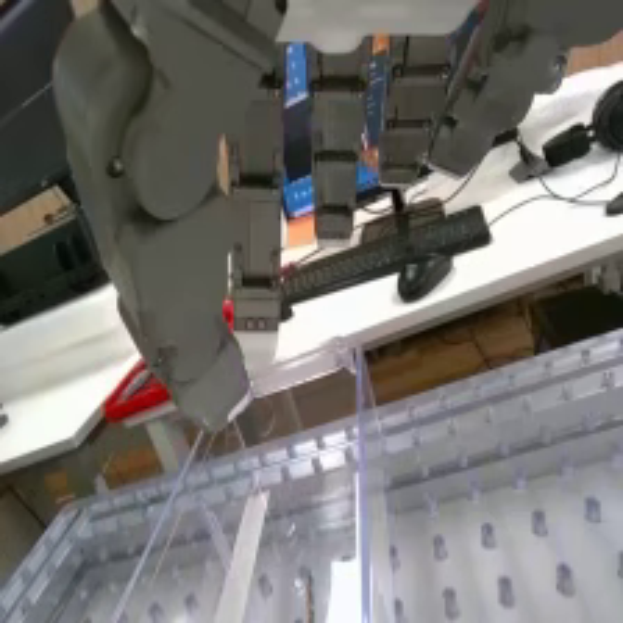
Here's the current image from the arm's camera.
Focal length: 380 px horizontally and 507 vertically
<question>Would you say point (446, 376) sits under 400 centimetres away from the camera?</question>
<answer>Yes.</answer>
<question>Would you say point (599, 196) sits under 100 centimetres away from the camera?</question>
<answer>Yes.</answer>
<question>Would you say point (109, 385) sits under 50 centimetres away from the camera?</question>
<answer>No.</answer>
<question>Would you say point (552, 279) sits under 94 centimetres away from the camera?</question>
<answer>Yes.</answer>
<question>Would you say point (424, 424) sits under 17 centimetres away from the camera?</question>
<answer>No.</answer>
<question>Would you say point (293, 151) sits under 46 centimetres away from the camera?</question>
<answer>No.</answer>
